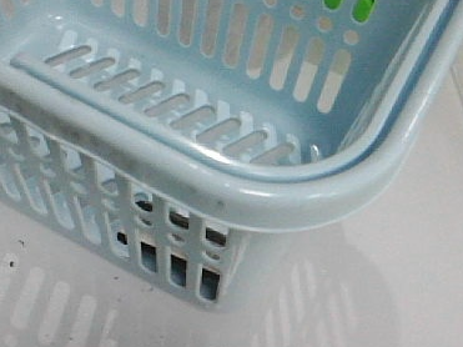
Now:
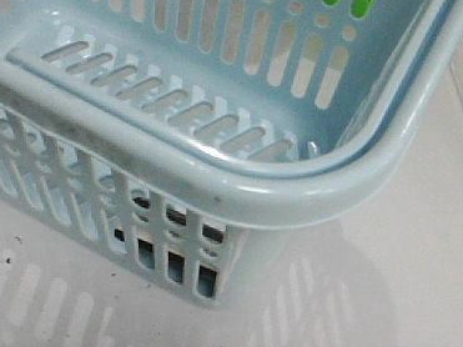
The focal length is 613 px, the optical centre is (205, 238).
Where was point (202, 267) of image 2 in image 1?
[205, 270]
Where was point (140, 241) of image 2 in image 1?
[143, 244]
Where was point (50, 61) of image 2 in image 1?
[53, 66]
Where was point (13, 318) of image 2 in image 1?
[16, 321]
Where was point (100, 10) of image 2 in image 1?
[103, 14]
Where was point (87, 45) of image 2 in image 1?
[90, 49]
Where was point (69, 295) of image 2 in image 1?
[72, 298]
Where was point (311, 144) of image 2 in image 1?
[313, 147]
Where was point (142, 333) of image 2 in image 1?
[145, 336]
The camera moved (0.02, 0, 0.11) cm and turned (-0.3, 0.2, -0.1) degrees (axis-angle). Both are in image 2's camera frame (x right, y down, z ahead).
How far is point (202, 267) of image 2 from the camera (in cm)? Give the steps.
In image 1: (205, 270)
Lens distortion: small
Without the rotation = (205, 270) rotated by (0.3, -0.2, 0.1) degrees = (203, 267)
Shift in x = 203 − 202 = 1 px, too small to triangulate
Depth ≈ 33.6 cm
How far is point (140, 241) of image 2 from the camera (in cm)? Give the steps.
In image 1: (143, 244)
Lens distortion: small
Without the rotation = (143, 244) rotated by (0.3, -0.2, 0.1) degrees = (141, 241)
Shift in x = 141 − 140 = 1 px, too small to triangulate
Depth ≈ 34.2 cm
